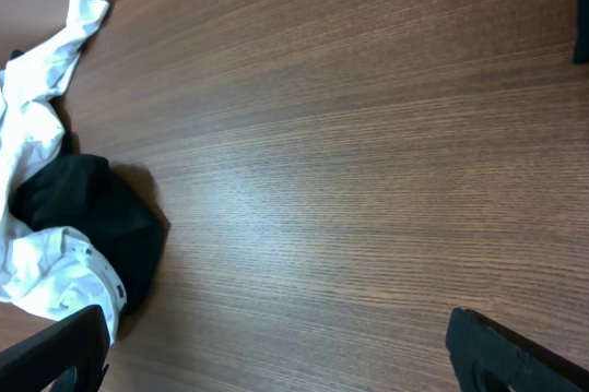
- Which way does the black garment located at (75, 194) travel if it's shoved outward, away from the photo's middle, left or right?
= left
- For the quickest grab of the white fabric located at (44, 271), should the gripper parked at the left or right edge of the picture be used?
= left
